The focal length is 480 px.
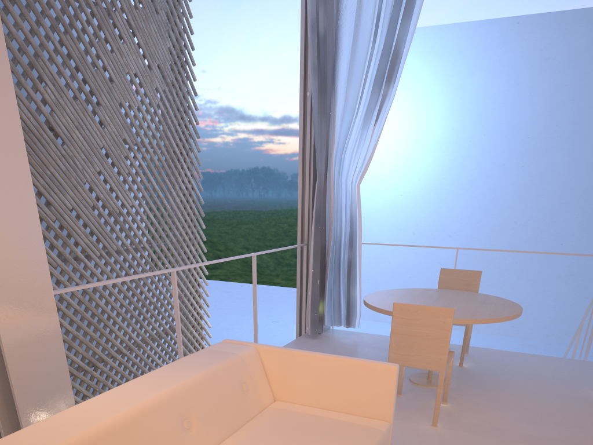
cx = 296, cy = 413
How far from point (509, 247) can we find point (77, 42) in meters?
6.67

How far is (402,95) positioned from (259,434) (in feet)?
27.2

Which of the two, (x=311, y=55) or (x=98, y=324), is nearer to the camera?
(x=311, y=55)

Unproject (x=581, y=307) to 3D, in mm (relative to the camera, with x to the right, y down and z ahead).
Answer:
(4501, -1675, 7519)

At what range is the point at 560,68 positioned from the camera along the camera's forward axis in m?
6.57

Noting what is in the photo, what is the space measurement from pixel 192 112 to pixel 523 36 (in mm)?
5317

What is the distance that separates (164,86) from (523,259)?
6000mm

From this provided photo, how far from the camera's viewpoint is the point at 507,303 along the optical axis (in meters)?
1.89

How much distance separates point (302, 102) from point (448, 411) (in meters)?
1.69

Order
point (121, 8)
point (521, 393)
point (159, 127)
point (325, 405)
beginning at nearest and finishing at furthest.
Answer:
1. point (325, 405)
2. point (521, 393)
3. point (121, 8)
4. point (159, 127)

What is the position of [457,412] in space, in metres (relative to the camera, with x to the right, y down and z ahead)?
(0.60, -0.01, 1.76)

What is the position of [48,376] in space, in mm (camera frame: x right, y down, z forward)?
(-585, -89, 1127)

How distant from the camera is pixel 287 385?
1285 millimetres

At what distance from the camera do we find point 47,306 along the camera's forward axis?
3.58ft

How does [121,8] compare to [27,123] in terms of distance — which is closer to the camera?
[27,123]

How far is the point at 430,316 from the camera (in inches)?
59.4

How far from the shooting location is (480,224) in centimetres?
767

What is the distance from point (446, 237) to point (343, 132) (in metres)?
6.30

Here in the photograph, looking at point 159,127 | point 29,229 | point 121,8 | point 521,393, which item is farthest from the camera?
point 159,127

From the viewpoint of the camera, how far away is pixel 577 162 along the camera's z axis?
22.6ft

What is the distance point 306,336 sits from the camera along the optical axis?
2.68 metres

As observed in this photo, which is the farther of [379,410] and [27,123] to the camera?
[27,123]

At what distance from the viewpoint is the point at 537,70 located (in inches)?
263
